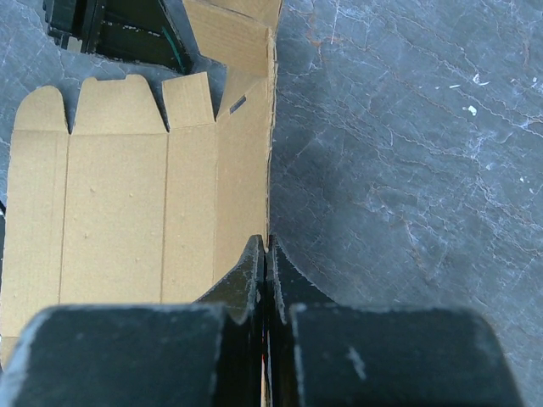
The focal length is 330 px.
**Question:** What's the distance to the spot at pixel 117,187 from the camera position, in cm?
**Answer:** About 28.0 centimetres

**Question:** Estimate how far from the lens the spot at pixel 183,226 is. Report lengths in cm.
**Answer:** About 27.2 centimetres

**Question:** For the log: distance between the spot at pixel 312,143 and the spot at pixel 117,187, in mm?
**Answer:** About 168 millimetres

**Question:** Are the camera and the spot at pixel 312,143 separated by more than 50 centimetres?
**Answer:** Nope

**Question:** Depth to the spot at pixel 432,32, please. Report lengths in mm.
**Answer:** About 262 millimetres

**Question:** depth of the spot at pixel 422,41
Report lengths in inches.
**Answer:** About 10.3 inches

